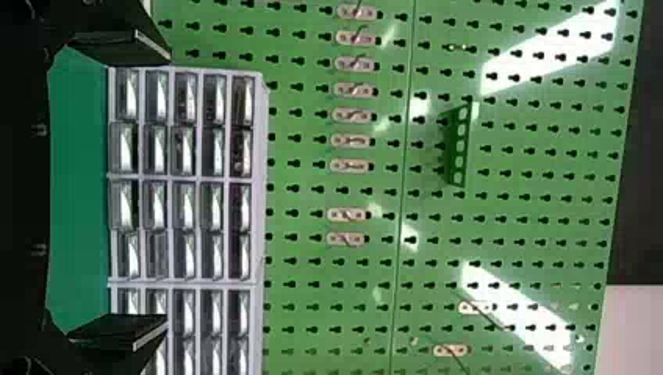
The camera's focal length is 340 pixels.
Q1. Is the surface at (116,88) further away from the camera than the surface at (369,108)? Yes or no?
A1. no

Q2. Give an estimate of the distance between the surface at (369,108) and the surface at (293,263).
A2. 40.8 cm

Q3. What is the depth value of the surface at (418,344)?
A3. Maybe 84.8 cm.

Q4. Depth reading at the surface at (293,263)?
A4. The depth is 81.5 cm.

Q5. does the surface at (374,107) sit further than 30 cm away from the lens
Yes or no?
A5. yes

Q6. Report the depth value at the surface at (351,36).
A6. Around 75.8 cm.

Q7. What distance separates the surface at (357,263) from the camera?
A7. It's 81.9 cm away.

